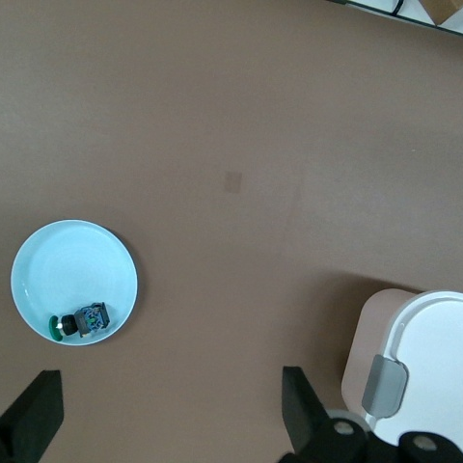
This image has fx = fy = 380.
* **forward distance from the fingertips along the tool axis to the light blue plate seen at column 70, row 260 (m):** 0.391
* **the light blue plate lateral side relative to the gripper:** left
